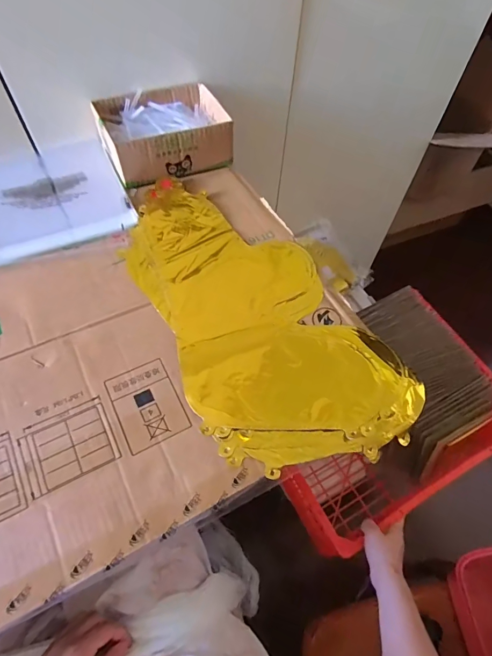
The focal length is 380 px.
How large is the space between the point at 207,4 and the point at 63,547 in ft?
2.439

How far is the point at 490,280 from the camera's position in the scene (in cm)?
169.9

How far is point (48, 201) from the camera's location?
21.98 inches

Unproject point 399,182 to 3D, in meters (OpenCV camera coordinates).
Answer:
(0.462, -0.434, 1.120)

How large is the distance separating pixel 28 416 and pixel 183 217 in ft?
1.059

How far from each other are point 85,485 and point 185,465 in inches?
3.74

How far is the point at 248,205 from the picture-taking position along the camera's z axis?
0.577m

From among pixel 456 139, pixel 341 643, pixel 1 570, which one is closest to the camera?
pixel 1 570

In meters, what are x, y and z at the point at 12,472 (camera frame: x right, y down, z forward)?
(-0.223, 0.139, 0.365)

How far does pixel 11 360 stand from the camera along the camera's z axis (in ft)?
1.393

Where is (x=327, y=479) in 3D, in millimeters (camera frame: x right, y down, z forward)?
(164, 303, 731)

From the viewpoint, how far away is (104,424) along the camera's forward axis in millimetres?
391

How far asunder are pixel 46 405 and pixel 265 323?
0.254 m

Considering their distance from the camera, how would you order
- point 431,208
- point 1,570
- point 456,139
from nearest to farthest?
point 1,570 → point 456,139 → point 431,208

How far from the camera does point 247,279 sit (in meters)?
0.491

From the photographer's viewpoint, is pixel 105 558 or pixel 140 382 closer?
pixel 105 558

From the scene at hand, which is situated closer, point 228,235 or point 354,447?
point 354,447

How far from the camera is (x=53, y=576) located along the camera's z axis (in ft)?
1.061

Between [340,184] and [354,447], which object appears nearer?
[354,447]

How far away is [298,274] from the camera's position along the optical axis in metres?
0.500

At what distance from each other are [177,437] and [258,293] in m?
0.202

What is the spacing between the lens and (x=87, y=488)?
0.359 m

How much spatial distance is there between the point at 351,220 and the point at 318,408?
0.974 m
